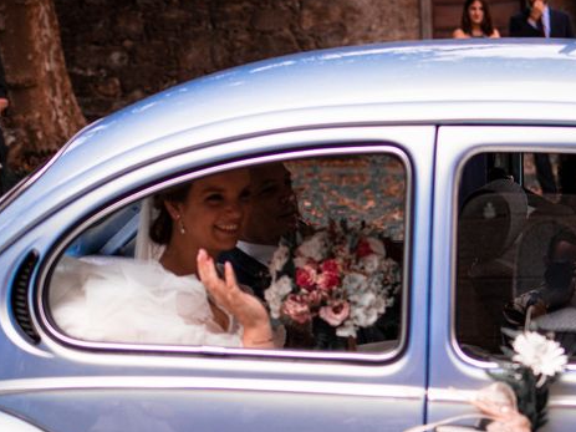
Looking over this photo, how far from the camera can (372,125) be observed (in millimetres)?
2761

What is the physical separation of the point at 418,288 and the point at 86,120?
40.9 feet

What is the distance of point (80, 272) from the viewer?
304 centimetres

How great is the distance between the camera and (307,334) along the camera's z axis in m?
2.94

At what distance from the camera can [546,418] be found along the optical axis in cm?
261

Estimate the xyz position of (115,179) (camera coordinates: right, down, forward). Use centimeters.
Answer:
(-37, -8, 287)

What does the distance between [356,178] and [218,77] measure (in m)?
0.52

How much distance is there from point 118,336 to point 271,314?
342mm

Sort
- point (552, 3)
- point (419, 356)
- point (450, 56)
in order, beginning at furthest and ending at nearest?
point (552, 3)
point (450, 56)
point (419, 356)

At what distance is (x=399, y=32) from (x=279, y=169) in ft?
42.9

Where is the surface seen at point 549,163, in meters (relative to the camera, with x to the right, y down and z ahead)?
(0.59, -0.12, 2.99)

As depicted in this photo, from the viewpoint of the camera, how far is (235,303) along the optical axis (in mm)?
2935

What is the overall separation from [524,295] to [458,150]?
433 mm

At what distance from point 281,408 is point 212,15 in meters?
13.5

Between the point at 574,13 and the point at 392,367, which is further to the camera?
the point at 574,13

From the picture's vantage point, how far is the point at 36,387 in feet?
9.21

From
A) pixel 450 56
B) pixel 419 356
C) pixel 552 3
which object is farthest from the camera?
pixel 552 3

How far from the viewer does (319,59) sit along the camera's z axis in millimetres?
3254

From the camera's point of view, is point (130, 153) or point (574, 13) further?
point (574, 13)

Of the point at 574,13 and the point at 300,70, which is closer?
the point at 300,70

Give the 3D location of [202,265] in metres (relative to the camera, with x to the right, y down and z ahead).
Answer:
(-0.20, 0.11, 3.03)

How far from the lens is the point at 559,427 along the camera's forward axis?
2609mm

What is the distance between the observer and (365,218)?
3.10m
